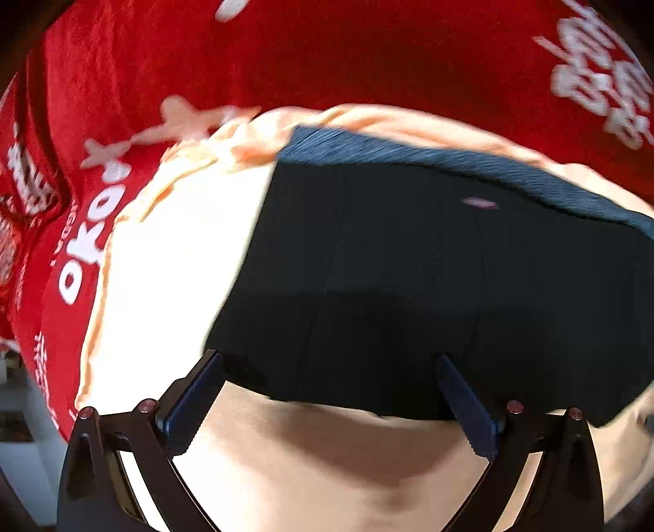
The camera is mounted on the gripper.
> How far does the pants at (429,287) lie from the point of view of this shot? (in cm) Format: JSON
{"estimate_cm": 13.7}
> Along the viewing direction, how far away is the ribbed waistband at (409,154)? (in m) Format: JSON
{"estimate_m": 0.157}
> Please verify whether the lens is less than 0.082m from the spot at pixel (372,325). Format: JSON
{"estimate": false}
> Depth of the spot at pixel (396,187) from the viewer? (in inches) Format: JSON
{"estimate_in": 6.3}
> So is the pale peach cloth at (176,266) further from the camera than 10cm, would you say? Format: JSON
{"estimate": true}
